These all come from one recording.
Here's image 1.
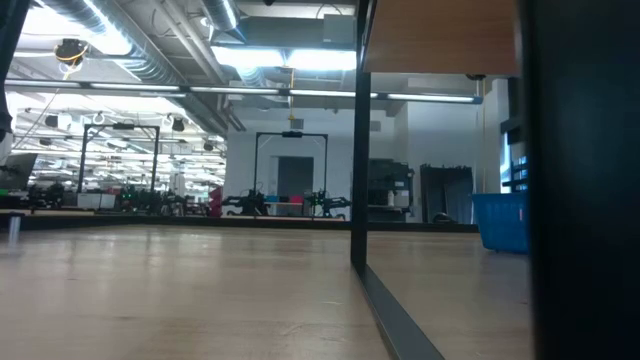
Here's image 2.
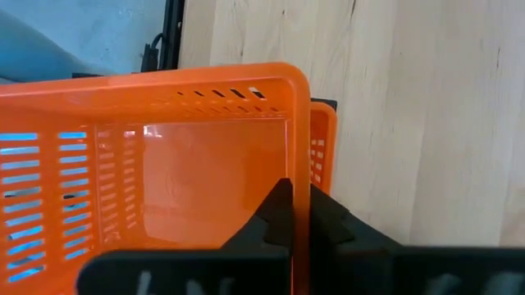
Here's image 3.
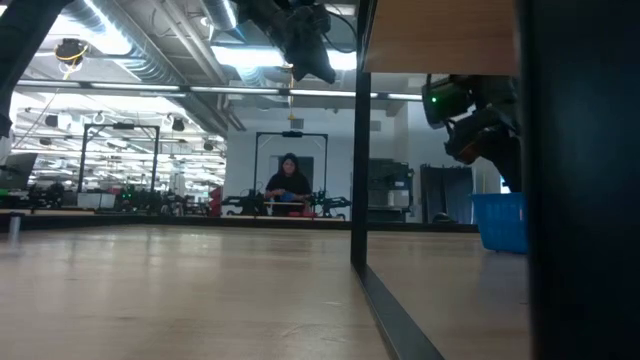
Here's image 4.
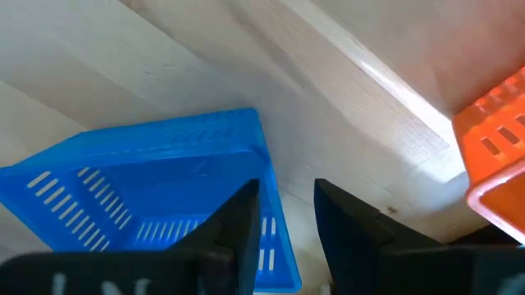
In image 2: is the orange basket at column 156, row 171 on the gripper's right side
no

